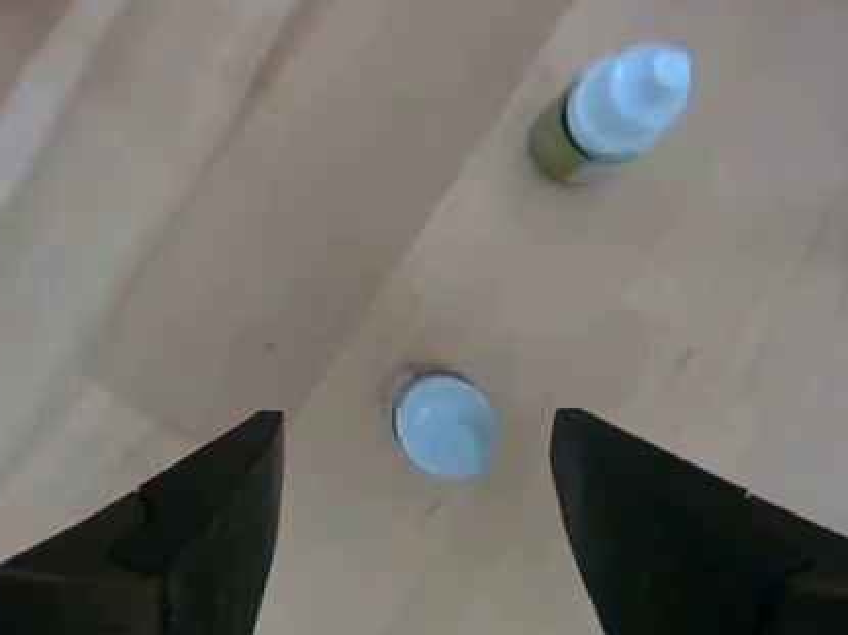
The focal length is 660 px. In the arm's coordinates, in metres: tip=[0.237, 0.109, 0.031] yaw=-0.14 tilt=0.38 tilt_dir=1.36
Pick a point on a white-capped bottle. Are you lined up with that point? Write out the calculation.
White-capped bottle: pixel (442, 423)
Spot straight below the gripper: (419, 431)
Error right in the image ≈ 0.004 m
Error up in the image ≈ 0.002 m
Image right, in the arm's axes = (cos(yaw), sin(yaw)) = (cos(-0.14), sin(-0.14)) = (0.990, -0.140)
Image up, in the arm's axes = (-sin(yaw), cos(yaw)) = (0.140, 0.990)
Move = error right × image right + error up × image up = 0.004 × (0.990, -0.140) + 0.002 × (0.140, 0.990) = (0.004, 0.001) m
Goal = tip + move = (0.237, 0.109) + (0.004, 0.001) = (0.241, 0.110) m
Distance to move = √(0.004² + 0.001²) = 0.004 m
Lined up (within 0.02 m)? 0.004 < 0.02, so yes
